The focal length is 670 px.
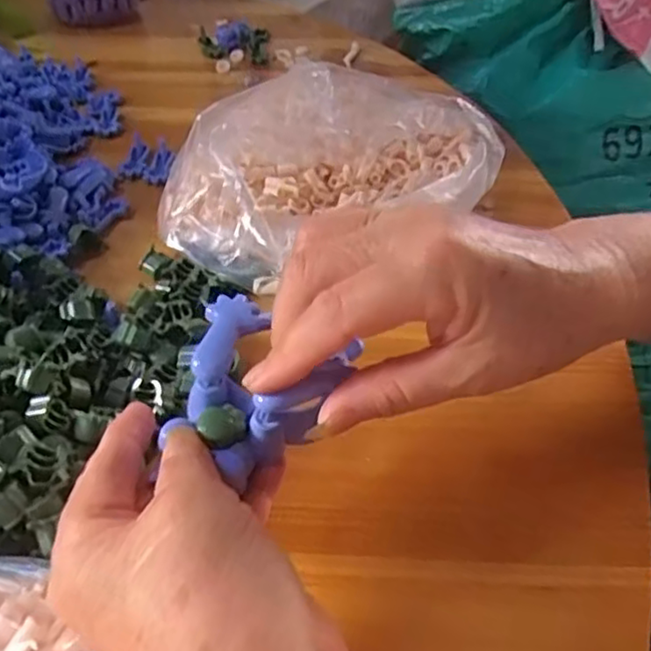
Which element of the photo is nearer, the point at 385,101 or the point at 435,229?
the point at 435,229

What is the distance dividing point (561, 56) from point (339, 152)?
14.02 inches

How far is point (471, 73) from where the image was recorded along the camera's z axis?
0.698 metres

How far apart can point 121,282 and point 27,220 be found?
7.4 cm

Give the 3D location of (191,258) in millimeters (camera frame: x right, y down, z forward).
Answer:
(-77, -39, 385)

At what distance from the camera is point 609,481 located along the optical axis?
293 mm

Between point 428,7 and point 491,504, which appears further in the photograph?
point 428,7

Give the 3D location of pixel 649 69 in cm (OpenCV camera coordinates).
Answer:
(31.1, -24.5, 64.1)

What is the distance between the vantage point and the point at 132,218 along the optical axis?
443mm

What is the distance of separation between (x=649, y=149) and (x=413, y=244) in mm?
550

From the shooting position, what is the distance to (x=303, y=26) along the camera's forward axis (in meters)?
0.681

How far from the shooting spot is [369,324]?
0.208 metres

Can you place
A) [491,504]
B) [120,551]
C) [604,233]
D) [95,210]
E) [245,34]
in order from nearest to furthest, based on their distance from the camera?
[120,551] → [604,233] → [491,504] → [95,210] → [245,34]

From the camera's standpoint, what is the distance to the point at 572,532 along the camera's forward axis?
0.278 metres

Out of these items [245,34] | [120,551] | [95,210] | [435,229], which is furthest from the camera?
[245,34]

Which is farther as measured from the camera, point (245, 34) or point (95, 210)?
point (245, 34)

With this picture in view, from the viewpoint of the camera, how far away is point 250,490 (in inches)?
9.56

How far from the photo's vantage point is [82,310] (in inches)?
13.98

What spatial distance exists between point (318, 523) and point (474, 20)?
58.9 centimetres

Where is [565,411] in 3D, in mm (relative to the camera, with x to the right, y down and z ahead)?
(114, 41, 318)

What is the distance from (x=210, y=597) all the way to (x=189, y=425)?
8.7 centimetres

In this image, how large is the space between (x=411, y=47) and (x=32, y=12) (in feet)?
1.563

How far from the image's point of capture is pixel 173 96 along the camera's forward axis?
581 mm
